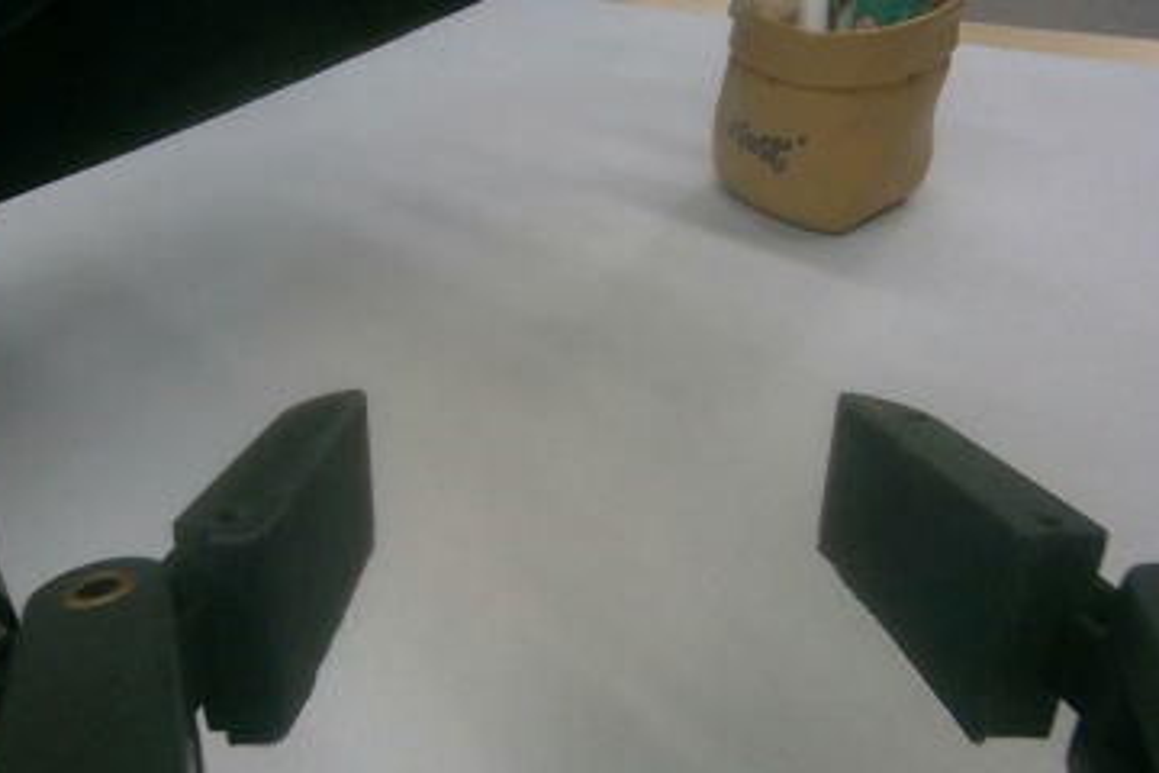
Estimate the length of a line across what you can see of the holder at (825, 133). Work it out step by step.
Actual span ≈ 7.7 cm
Opposite edges: (721, 94), (931, 122)
Apparent span = √((931 − 721)² + (122 − 94)²) = 212 px
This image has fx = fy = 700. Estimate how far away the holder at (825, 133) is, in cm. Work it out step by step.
Distance from the camera = focal length × actual span ÷ apparent span = 700 × 7.7 ÷ 212 = 25.4 cm
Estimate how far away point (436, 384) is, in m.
0.25
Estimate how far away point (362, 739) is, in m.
0.16
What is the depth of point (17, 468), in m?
0.25
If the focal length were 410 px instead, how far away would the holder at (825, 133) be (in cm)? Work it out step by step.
Distance from the camera = focal length × actual span ÷ apparent span = 410 × 7.7 ÷ 212 = 14.9 cm
